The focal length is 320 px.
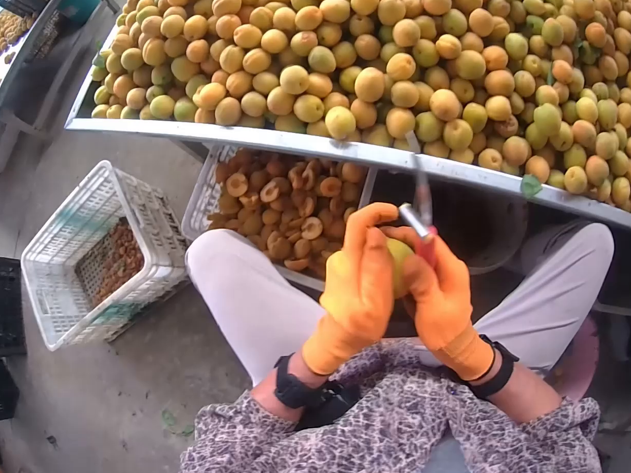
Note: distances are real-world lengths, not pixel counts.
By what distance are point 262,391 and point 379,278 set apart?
191 mm

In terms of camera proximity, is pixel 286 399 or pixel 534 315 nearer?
pixel 286 399

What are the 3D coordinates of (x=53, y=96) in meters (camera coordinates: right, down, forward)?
(-1.153, -0.610, 0.933)

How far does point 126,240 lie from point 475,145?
99.1 cm

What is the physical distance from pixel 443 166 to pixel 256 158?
0.441 m

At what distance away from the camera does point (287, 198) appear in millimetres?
659

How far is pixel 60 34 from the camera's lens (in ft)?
3.609

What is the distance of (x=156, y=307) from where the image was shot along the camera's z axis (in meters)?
0.861

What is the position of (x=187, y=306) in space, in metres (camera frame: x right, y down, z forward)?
(-0.361, 0.208, 0.837)

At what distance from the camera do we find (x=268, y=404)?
12.04 inches

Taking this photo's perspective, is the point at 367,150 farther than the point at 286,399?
Yes

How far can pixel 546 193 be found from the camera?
1.230 ft

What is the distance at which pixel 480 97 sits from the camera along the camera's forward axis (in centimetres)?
39.6

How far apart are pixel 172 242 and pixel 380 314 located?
70.7cm

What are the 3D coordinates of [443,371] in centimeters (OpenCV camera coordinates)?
(13.5, 14.1, 28.8)

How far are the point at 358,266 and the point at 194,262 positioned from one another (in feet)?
1.100

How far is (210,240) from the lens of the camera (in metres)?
0.497

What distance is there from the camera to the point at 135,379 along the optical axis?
0.848 m

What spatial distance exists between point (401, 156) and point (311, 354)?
27.7cm

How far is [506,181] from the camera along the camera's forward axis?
384mm
